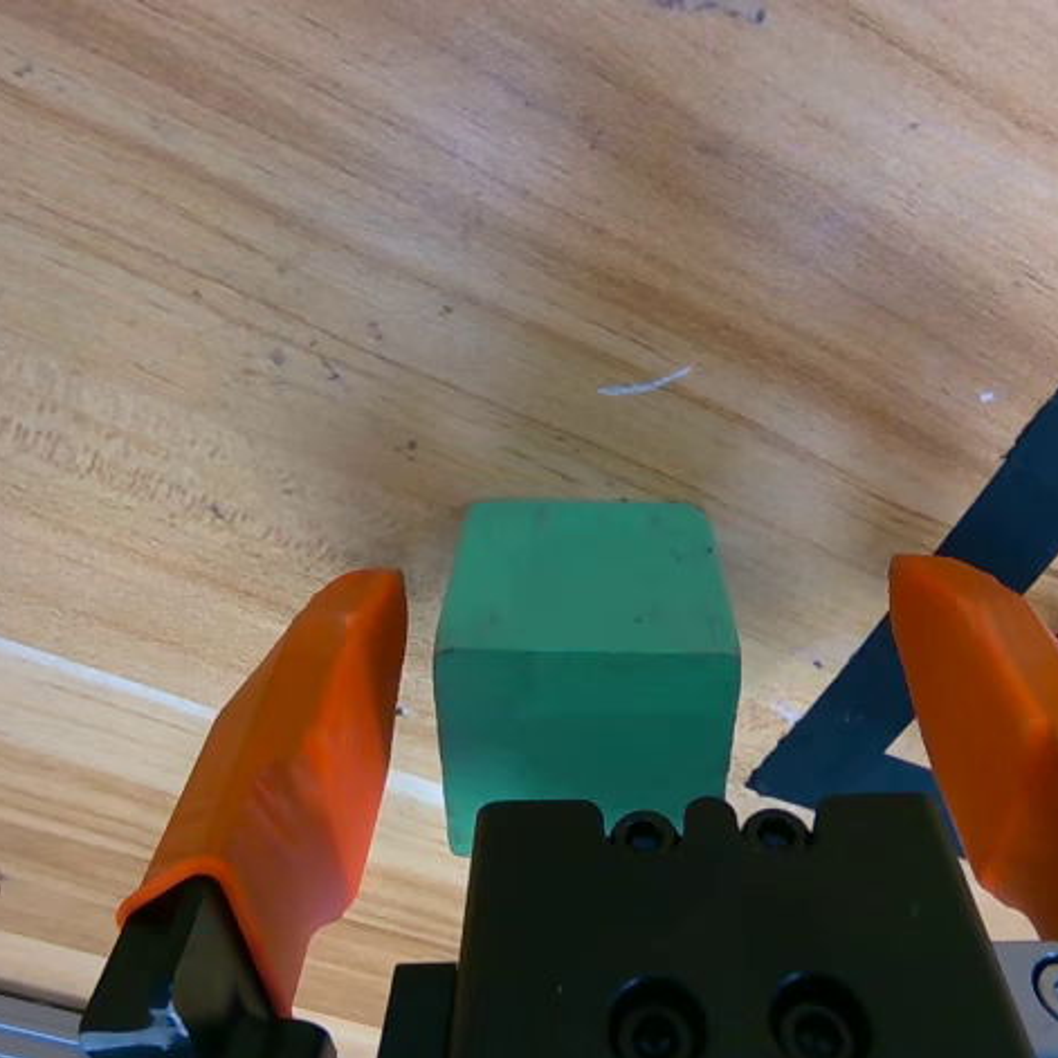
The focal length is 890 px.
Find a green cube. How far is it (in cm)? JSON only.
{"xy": [589, 663], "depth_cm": 11.2}
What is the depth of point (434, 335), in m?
0.133
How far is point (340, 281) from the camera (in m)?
0.128
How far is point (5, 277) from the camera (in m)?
0.128
